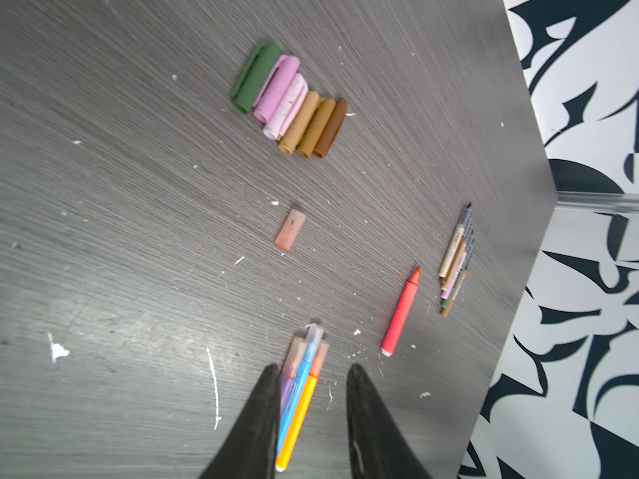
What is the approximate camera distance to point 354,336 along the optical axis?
0.340 metres

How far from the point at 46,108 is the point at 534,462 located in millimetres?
923

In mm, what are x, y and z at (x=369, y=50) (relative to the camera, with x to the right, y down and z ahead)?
(52, -186, 277)

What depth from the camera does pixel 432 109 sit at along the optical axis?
1.169 ft

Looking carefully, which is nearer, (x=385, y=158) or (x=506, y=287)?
(x=385, y=158)

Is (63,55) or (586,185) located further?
(586,185)

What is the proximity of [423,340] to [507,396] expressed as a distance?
42.2 centimetres

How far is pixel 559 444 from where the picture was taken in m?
0.591

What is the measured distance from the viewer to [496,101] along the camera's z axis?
45.4 cm

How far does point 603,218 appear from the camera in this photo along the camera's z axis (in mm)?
702

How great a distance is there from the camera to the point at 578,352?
630 mm

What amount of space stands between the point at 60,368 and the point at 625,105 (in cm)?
86.1

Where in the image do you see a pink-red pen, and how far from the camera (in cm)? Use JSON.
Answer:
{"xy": [400, 312], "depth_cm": 37.2}

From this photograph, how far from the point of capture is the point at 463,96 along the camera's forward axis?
0.394 meters

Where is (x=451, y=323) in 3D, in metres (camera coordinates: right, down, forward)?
(0.232, 0.139, 0.488)

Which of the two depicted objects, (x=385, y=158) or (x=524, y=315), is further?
(x=524, y=315)

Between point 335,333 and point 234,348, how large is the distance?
12.2 cm

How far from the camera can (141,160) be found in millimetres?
177
